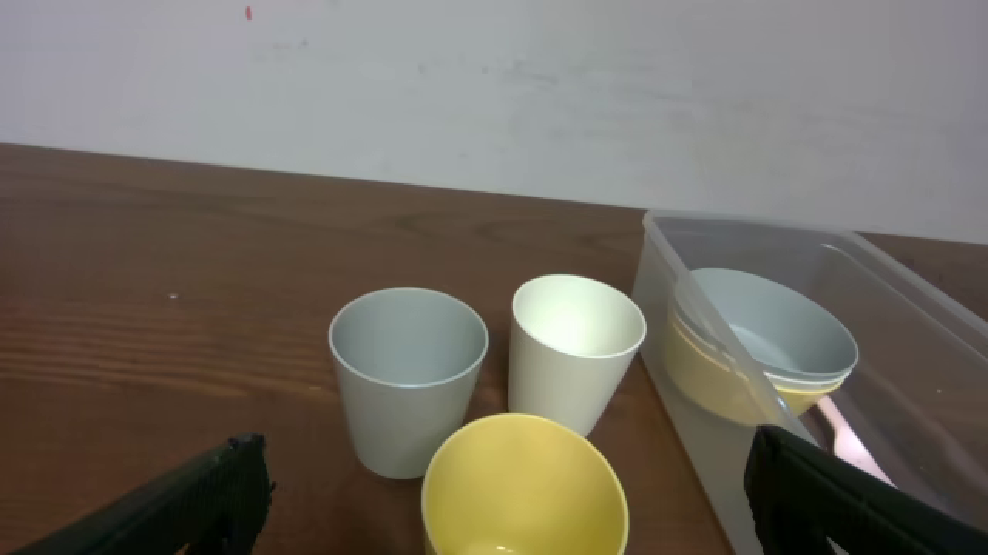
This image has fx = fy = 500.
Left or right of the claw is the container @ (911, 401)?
Pretty sure it's right.
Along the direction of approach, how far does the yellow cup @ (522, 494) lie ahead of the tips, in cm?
About 9.0 cm, forward only.
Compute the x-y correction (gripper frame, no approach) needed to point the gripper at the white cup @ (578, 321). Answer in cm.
The in-plane displacement from the gripper axis to the white cup @ (578, 321) amounts to 5.1 cm right and 9.4 cm down.
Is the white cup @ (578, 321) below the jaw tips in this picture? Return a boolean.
False.
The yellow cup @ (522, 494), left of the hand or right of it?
Easy: right.
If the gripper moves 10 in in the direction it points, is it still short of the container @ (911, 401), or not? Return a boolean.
false
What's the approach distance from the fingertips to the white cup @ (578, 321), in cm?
20.6 cm.
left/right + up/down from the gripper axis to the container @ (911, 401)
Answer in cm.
The sideways and vertical offset from the gripper's axis to the container @ (911, 401) is 28.1 cm right and 15.1 cm down.
